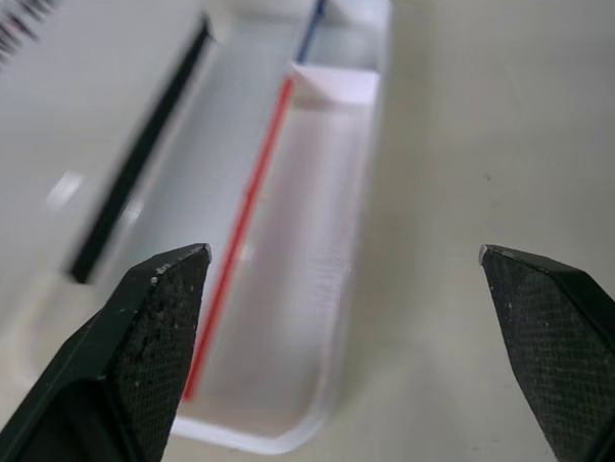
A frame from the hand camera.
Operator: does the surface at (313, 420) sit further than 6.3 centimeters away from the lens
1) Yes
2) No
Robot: 1) Yes
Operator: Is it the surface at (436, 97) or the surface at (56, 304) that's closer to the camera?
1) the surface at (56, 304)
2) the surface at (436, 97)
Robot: 1) the surface at (56, 304)
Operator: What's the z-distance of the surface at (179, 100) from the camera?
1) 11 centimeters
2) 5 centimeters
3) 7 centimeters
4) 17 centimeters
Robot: 4) 17 centimeters
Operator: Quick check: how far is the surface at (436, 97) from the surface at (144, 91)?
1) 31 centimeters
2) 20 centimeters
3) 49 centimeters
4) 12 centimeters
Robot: 4) 12 centimeters
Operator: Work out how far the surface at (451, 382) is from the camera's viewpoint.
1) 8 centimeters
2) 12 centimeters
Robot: 2) 12 centimeters
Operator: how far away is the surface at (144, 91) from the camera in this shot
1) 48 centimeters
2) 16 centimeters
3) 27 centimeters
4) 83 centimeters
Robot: 2) 16 centimeters
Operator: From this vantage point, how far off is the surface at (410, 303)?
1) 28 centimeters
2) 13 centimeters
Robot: 2) 13 centimeters
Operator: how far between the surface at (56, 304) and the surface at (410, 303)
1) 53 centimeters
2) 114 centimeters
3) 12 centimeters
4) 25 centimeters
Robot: 3) 12 centimeters
